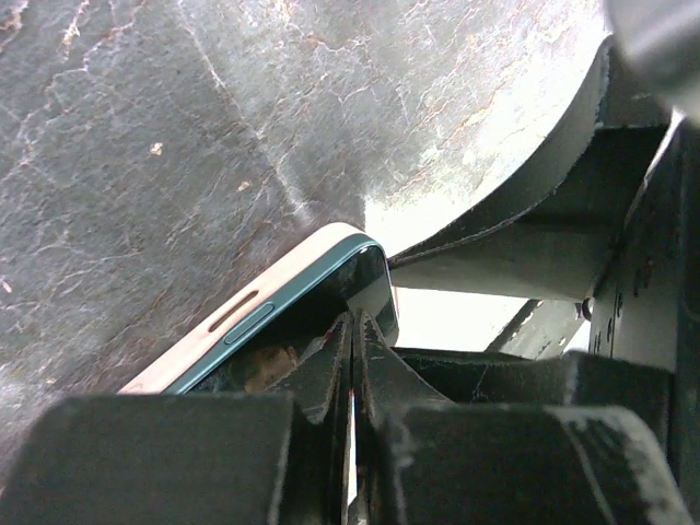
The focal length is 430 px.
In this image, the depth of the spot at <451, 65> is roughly 16.5 cm.
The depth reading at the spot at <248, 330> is 12.3 cm.
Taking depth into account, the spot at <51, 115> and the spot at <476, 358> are 10.8 cm apart.
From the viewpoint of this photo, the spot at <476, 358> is 10.5 cm away.
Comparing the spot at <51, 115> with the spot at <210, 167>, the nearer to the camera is the spot at <51, 115>.
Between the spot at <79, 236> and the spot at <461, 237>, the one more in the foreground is the spot at <79, 236>.
